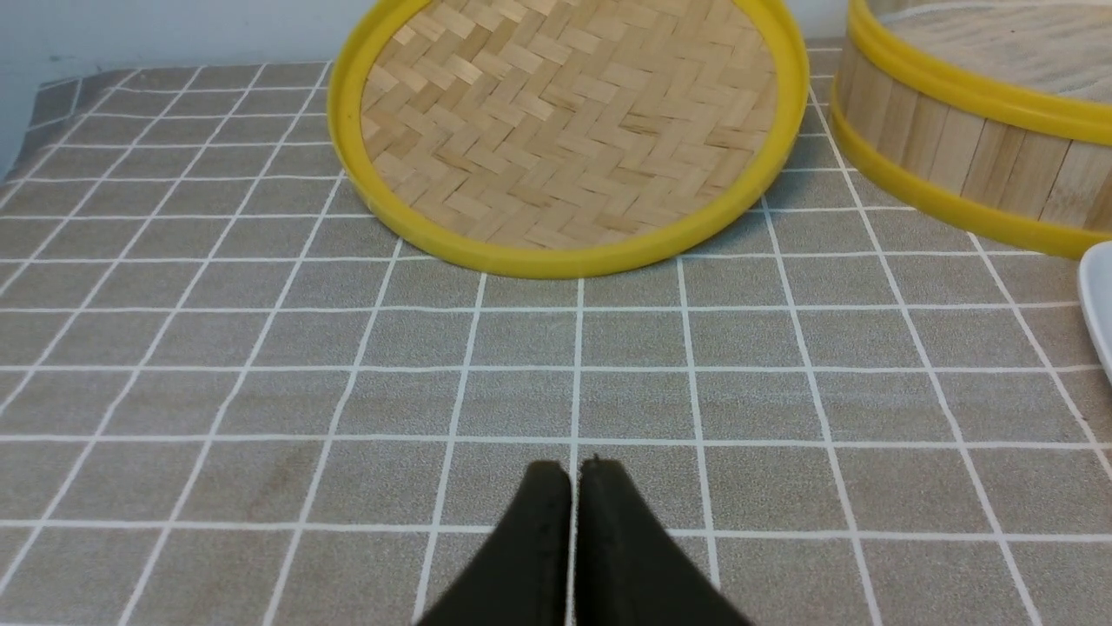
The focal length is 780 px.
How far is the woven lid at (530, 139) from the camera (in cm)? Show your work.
Physical size ≈ 22.6 cm
Endpoints: (332, 139), (795, 139)
Apparent size = 795 - 332 = 463 px
Distance from the camera = focal length · physical size / apparent size = 780 · 22.6 / 463 = 38.1 cm
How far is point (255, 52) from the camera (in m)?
0.540
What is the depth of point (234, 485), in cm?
27.0
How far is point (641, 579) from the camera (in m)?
0.082
